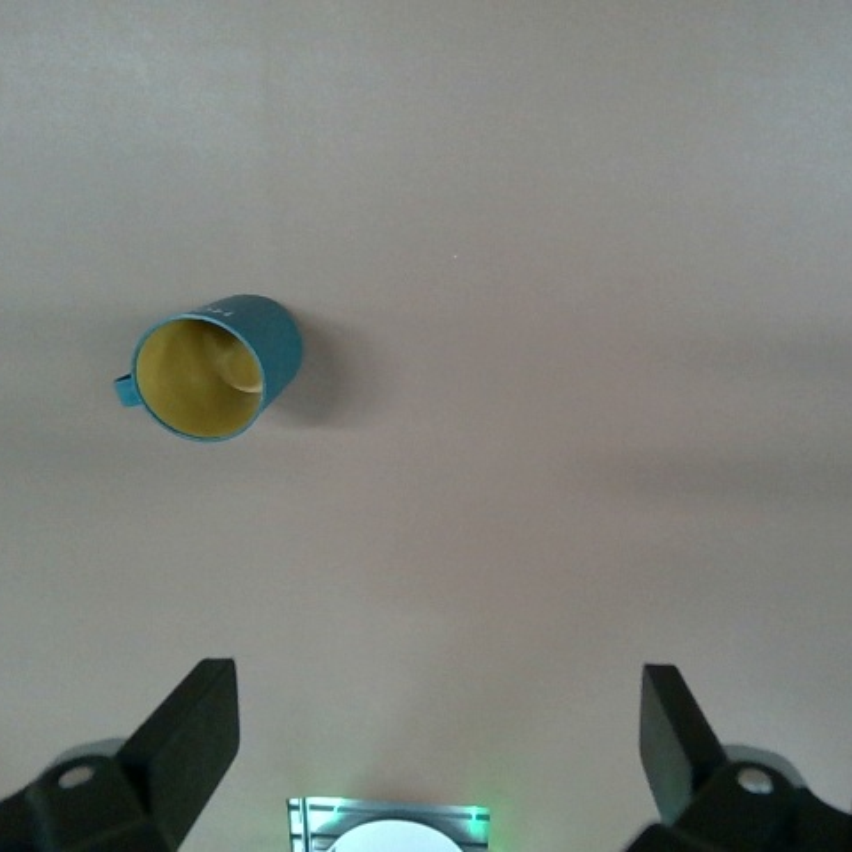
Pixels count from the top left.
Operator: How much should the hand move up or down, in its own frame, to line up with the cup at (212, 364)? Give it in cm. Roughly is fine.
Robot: The gripper's vertical error to the cup at (212, 364), expressed in its own frame, is 7 cm up.
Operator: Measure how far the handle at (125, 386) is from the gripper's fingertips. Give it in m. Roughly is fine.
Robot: About 0.36 m.
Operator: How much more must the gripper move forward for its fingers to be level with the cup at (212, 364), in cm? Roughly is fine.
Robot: Something like 36 cm.
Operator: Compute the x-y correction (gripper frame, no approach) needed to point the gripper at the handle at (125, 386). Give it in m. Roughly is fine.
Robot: It's 0.22 m to the left and 0.05 m up in the gripper's frame.
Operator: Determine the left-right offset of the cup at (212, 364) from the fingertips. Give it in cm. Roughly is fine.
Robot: From here, 19 cm to the left.
